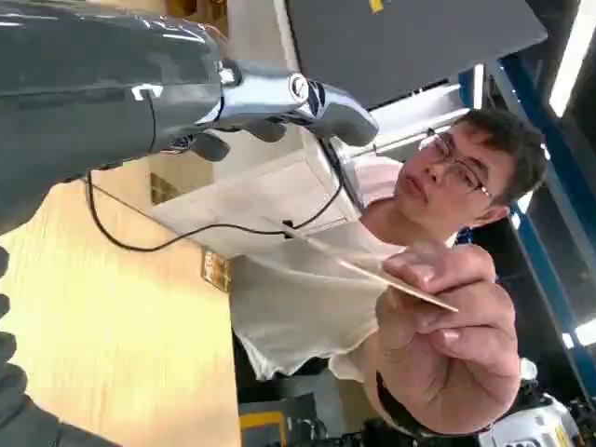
What's the range from the camera to point (x=588, y=214) (centimetres)? Digits only. 355.0
What's the range from the camera to point (x=33, y=326) (centimetres)? Digits only. 33.5
What's the range from the camera to point (x=550, y=129) (centimetres)? Digits only. 387.0
What's the range from the camera to point (x=104, y=227) (centimetres)? Digits only. 44.6
